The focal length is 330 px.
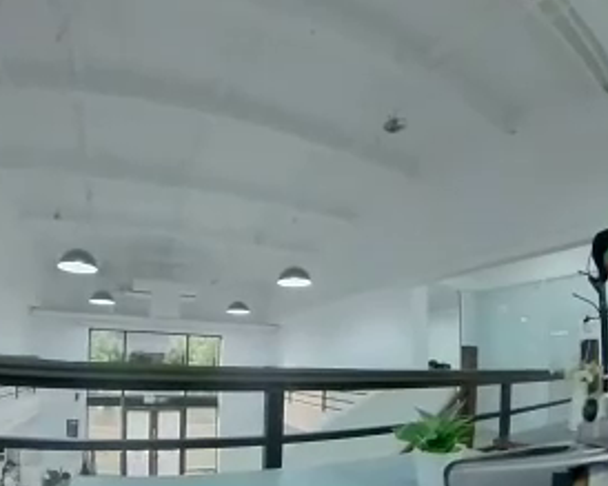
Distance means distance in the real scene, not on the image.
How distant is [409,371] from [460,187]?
353.5 cm

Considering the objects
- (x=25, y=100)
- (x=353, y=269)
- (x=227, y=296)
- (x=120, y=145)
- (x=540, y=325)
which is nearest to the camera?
(x=25, y=100)

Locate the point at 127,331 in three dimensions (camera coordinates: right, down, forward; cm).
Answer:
(-323.8, 151.3, 548.2)

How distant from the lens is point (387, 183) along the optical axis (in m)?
4.729

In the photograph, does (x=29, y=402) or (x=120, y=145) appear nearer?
(x=120, y=145)

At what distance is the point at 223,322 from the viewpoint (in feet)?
20.281

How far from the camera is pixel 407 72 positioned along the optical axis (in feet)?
9.952

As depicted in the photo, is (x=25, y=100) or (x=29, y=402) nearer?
(x=25, y=100)

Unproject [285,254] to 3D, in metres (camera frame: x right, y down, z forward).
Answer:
(-0.337, 0.192, 6.189)

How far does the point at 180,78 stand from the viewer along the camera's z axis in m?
3.054

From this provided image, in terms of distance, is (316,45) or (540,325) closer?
(316,45)

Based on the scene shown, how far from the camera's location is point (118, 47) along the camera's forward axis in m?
2.609

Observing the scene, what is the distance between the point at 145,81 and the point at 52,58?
0.876 m

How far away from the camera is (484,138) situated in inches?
149.79

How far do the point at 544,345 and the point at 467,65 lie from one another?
372.7 centimetres

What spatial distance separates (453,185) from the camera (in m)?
4.283

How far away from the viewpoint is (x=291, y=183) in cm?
472.0

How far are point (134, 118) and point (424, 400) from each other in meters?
4.285

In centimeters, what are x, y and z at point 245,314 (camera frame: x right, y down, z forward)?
(-113.1, 135.0, 633.8)

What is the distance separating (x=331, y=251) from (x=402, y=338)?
7.040 feet

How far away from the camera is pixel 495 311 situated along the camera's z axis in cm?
496.6

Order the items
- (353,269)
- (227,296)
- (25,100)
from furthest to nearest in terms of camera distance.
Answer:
(227,296)
(353,269)
(25,100)

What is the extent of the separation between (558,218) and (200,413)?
6.630 meters
